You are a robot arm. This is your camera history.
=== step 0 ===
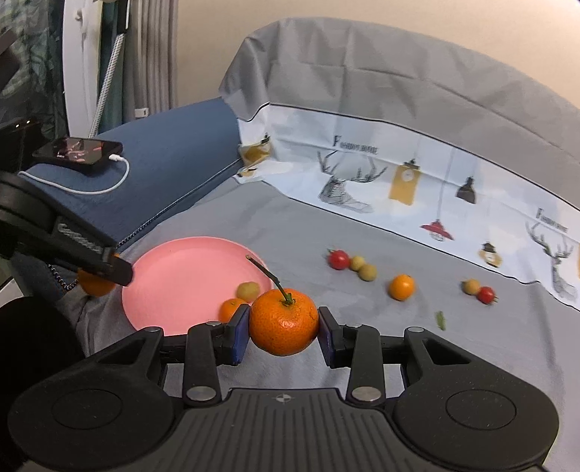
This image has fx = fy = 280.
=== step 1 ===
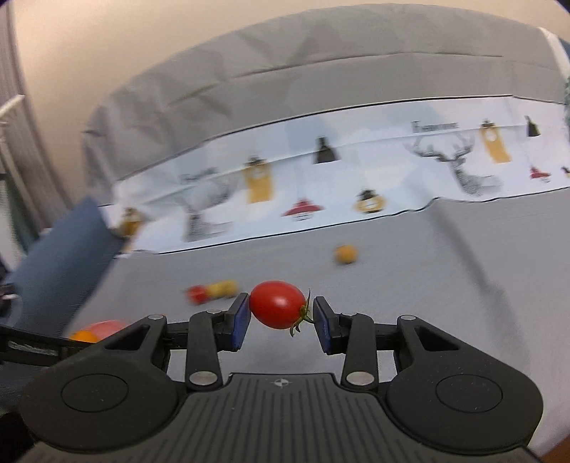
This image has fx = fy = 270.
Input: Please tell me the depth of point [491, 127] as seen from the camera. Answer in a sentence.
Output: It's roughly 47.3 centimeters from the lens.
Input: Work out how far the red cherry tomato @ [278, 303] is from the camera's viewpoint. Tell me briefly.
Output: 12.9 centimeters, roughly.
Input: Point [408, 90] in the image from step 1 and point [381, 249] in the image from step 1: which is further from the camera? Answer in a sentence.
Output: I'd go with point [408, 90] in the image from step 1.
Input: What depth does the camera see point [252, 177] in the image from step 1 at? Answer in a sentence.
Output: The depth is 62.0 centimeters.
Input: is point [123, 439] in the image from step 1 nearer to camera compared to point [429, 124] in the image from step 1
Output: Yes
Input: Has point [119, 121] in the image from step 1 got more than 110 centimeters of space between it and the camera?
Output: No
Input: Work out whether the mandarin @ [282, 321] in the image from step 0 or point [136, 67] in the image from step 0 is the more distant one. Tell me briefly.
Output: Point [136, 67] in the image from step 0.
